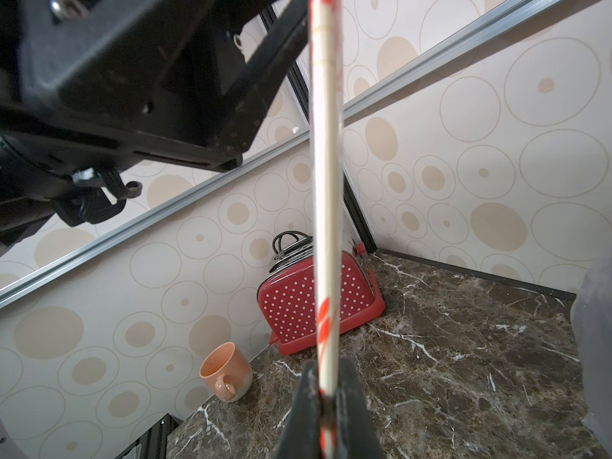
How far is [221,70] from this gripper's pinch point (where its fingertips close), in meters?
0.120

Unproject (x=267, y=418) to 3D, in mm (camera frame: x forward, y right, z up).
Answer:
(519, -73, -349)

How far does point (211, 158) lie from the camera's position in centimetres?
12.3

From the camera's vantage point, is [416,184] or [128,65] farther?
[416,184]

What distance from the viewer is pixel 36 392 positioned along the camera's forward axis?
0.595 m

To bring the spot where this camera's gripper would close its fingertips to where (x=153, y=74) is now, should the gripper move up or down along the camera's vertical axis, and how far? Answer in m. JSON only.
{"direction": "up", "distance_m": 0.092}

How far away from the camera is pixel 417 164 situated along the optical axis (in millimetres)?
567

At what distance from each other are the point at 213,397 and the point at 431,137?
2.492 feet

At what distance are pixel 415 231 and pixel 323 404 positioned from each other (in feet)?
2.234

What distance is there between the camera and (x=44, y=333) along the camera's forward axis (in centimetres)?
59.1

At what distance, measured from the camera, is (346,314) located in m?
0.574

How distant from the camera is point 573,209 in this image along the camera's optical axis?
1.188 feet

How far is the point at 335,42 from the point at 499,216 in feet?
1.807

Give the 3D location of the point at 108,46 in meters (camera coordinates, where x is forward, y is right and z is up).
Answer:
(0.069, -0.049, 0.043)

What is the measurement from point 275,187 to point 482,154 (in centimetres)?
52.3

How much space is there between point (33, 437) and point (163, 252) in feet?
1.414

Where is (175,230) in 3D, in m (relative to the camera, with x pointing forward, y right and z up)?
(0.670, -0.320, -0.003)

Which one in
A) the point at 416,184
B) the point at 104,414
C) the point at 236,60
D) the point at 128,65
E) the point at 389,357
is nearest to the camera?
the point at 128,65

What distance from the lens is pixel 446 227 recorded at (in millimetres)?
590

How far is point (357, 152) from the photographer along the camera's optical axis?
0.721 meters

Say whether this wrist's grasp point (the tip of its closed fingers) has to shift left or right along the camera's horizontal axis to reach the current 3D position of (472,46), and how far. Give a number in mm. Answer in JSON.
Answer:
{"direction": "right", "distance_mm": 223}

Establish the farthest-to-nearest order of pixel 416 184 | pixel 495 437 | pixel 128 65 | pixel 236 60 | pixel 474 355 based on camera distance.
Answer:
pixel 416 184
pixel 474 355
pixel 495 437
pixel 236 60
pixel 128 65

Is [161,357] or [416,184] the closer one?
[416,184]

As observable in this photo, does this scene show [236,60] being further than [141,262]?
No

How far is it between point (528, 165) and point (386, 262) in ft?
1.414

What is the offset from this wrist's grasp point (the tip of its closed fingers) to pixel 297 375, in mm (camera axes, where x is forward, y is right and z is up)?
(476, -24, -249)

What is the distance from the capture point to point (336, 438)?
0.068 m
